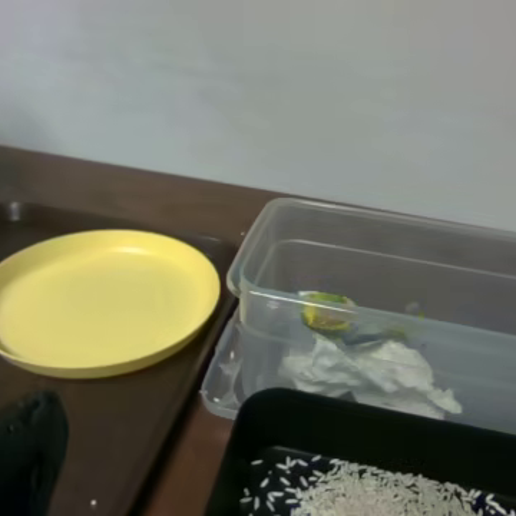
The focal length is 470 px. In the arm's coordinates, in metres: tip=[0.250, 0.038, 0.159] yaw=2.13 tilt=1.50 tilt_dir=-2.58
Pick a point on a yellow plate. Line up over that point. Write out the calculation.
Yellow plate: at (93, 303)
Where the gripper would land: below the image
Offset right in the image ≈ -0.148 m
Offset up in the image ≈ 0.246 m
Image right, in the arm's axes = (cos(yaw), sin(yaw)) = (cos(2.13), sin(2.13)) = (-0.531, 0.848)
Image up, in the arm's axes = (-sin(yaw), cos(yaw)) = (-0.848, -0.531)
Move = offset right * image right + offset up * image up = -0.148 * (-0.531, 0.848) + 0.246 * (-0.848, -0.531) = (-0.130, -0.256) m
Goal = tip + move = (0.250, 0.038) + (-0.130, -0.256) = (0.120, -0.218) m
Length of the move = sqrt((-0.130)^2 + (-0.256)^2) = 0.287 m
Lined up to begin with (within 0.02 m)? 0.287 >= 0.02, so no
